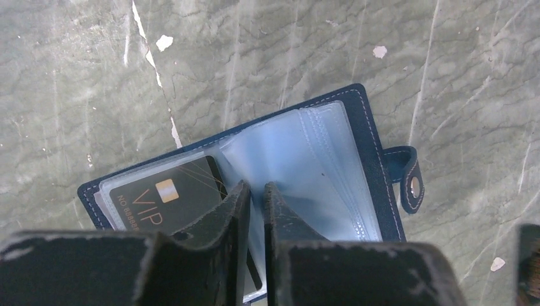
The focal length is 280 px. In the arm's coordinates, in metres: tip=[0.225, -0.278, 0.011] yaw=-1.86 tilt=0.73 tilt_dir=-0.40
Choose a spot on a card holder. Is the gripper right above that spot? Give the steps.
Card holder: pixel (308, 148)
Spot straight below the gripper: (257, 183)
Error right in the image: about 0.026 m
Error up in the image: about 0.022 m
Image right, in the arm's axes = (cos(yaw), sin(yaw)) = (cos(-1.86), sin(-1.86)) = (-0.285, -0.958)
Image up, in the arm's axes = (-sin(yaw), cos(yaw)) = (0.958, -0.285)
Move = error right * image right + error up * image up = 0.026 * (-0.285, -0.958) + 0.022 * (0.958, -0.285) = (0.014, -0.031) m
New position = tip + move = (0.225, -0.278) + (0.014, -0.031) = (0.239, -0.309) m
Distance to move = sqrt(0.014^2 + (-0.031)^2) = 0.034 m
Lined up (within 0.02 m)? 0.034 >= 0.02, so no
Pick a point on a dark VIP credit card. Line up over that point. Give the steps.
Dark VIP credit card: pixel (160, 202)
Spot straight below the gripper: (257, 183)
Error right in the image: about -0.050 m
Error up in the image: about -0.006 m
Image right, in the arm's axes = (cos(yaw), sin(yaw)) = (cos(-1.86), sin(-1.86)) = (-0.285, -0.958)
Image up, in the arm's axes = (-sin(yaw), cos(yaw)) = (0.958, -0.285)
Move = error right * image right + error up * image up = -0.050 * (-0.285, -0.958) + (-0.006) * (0.958, -0.285) = (0.009, 0.050) m
New position = tip + move = (0.225, -0.278) + (0.009, 0.050) = (0.234, -0.228) m
Distance to move = sqrt(0.009^2 + 0.050^2) = 0.051 m
Already lined up (within 0.02 m)? 0.051 >= 0.02, so no
